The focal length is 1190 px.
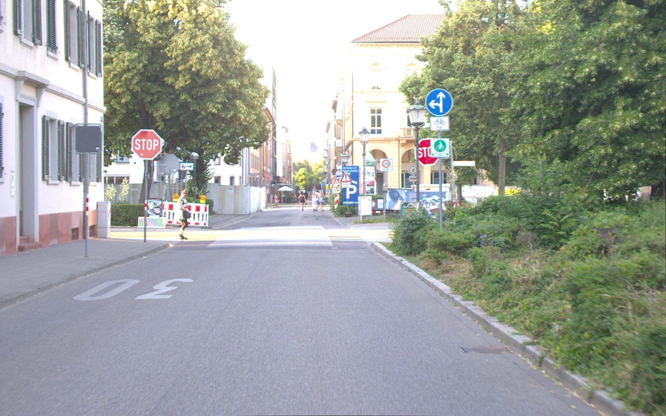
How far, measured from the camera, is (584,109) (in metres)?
26.5

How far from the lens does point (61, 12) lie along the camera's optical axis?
3167 centimetres

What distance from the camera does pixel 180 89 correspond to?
5416cm

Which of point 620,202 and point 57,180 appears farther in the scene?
point 57,180

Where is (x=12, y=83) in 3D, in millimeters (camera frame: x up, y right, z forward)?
(2635, -7032, 26266)

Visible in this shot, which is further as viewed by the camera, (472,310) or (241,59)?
(241,59)

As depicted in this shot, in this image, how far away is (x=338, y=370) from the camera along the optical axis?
34.8 ft

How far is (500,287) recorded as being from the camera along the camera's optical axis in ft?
49.5

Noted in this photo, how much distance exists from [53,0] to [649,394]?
82.0 feet

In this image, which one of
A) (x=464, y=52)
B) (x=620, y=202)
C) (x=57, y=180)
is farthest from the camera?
(x=464, y=52)

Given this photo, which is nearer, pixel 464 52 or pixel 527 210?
pixel 527 210

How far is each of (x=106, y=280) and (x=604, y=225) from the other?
8.87m

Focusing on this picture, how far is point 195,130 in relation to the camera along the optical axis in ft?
180

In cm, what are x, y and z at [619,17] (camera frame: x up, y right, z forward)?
(406, 632, 2604)

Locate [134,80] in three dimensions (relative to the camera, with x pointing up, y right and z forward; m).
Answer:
(5.31, -8.51, 51.51)

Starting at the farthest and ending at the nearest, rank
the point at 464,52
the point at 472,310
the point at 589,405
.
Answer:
the point at 464,52 > the point at 472,310 > the point at 589,405

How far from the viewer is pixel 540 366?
1091 centimetres

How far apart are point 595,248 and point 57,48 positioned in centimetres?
1697

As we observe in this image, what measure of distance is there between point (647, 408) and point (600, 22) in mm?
19935

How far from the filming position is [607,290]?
32.6 ft

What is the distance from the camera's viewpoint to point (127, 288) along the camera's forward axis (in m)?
19.6

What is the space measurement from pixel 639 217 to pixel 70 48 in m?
17.0

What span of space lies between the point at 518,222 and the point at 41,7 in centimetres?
1267
